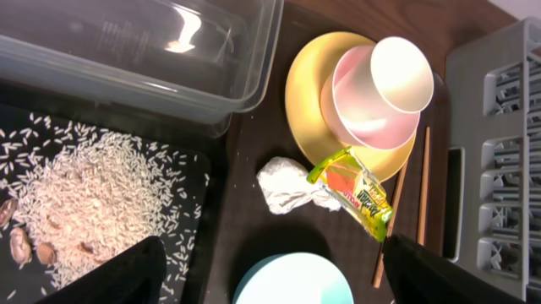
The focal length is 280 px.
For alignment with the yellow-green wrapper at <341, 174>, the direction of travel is right.
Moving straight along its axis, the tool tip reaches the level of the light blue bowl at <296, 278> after 12.1 centimeters.
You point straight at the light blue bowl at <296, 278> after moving 2.4 centimeters right and 16.2 centimeters down.
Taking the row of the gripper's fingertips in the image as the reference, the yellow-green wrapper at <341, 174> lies above it.
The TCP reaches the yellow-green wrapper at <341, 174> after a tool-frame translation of 7.0 centimeters right, 7.0 centimeters down and 17.0 centimeters forward.
